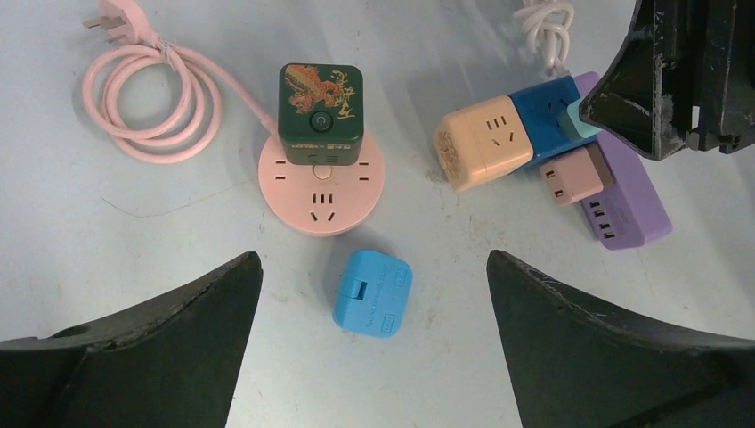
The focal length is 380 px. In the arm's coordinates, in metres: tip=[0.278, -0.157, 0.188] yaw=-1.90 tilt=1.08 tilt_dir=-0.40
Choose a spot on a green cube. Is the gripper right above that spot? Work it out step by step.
Green cube: pixel (320, 98)
Spot straight below the gripper: (349, 274)
Gap right in the image ~ -0.024 m
Gap up in the image ~ 0.113 m
Image right, in the arm's axes = (cos(yaw), sin(yaw)) = (cos(-1.90), sin(-1.90)) = (-0.323, -0.946)
Image up, in the arm's axes = (-sin(yaw), cos(yaw)) = (0.946, -0.323)
Move = gap right * image right + gap up * image up = -0.024 * (-0.323, -0.946) + 0.113 * (0.946, -0.323) = (0.115, -0.014) m
New position = tip + move = (0.278, -0.157) + (0.115, -0.014) = (0.393, -0.171) m
Distance to move = sqrt(0.115**2 + (-0.014)**2) = 0.116 m
Lined up (within 0.02 m)? 0.116 >= 0.02, so no
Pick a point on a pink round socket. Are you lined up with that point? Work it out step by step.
Pink round socket: pixel (320, 198)
Spot straight below the gripper: (349, 274)
Gap right in the image ~ -0.023 m
Gap up in the image ~ 0.059 m
Image right, in the arm's axes = (cos(yaw), sin(yaw)) = (cos(-1.90), sin(-1.90)) = (-0.323, -0.946)
Image up, in the arm's axes = (-sin(yaw), cos(yaw)) = (0.946, -0.323)
Move = gap right * image right + gap up * image up = -0.023 * (-0.323, -0.946) + 0.059 * (0.946, -0.323) = (0.063, 0.003) m
New position = tip + move = (0.278, -0.157) + (0.063, 0.003) = (0.341, -0.154) m
Distance to move = sqrt(0.063**2 + 0.003**2) = 0.063 m
Lined up (within 0.02 m)? 0.063 >= 0.02, so no
